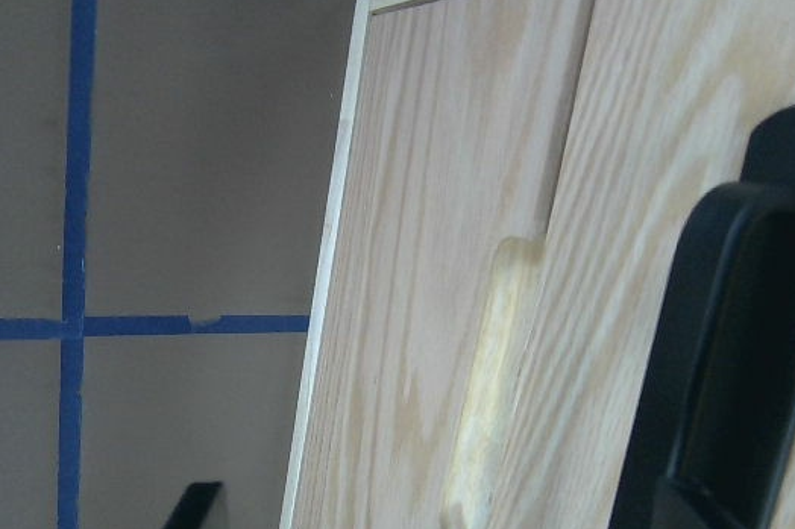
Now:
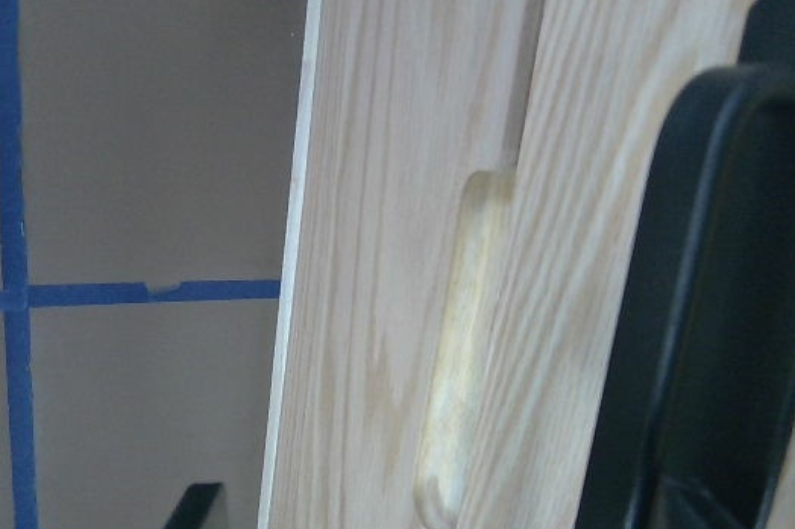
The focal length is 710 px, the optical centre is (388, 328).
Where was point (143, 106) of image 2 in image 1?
[197, 157]
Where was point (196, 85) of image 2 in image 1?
[245, 139]
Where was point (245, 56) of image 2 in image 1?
[289, 114]
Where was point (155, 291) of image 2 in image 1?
[197, 324]
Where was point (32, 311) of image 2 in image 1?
[86, 340]
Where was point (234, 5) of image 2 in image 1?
[282, 68]
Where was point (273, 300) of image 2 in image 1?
[302, 334]
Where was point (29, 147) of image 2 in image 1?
[94, 192]
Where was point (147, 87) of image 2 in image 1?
[202, 140]
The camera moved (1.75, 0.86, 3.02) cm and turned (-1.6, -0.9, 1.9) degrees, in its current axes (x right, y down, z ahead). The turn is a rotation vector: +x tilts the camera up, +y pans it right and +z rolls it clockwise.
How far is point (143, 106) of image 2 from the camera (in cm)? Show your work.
Match in image 1: (197, 157)
Lens distortion: small
Corrected for the turn = (197, 157) rotated by (1.6, 0.9, -1.9) degrees = (202, 143)
Parallax in x = 202 − 143 = 59 px
Pixels from centre = 202 − 388 = -186 px
Depth = (focal length × move right − pixels from centre × move ahead) / parallax = (710 × 1.75 − (-186) × 3.02) / 59 = (1242.5 − (-561.72)) / 59 = 1804.22 / 59 = 30.6 cm
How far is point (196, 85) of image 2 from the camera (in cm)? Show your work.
Match in image 1: (245, 139)
Lens distortion: small
Corrected for the turn = (245, 139) rotated by (1.6, 0.9, -1.9) degrees = (249, 123)
Parallax in x = 249 − 196 = 53 px
Pixels from centre = 249 − 388 = -139 px
Depth = (focal length × move right − pixels from centre × move ahead) / parallax = (710 × 1.75 − (-139) × 3.02) / 53 = (1242.5 − (-419.78)) / 53 = 1662.28 / 53 = 31.4 cm
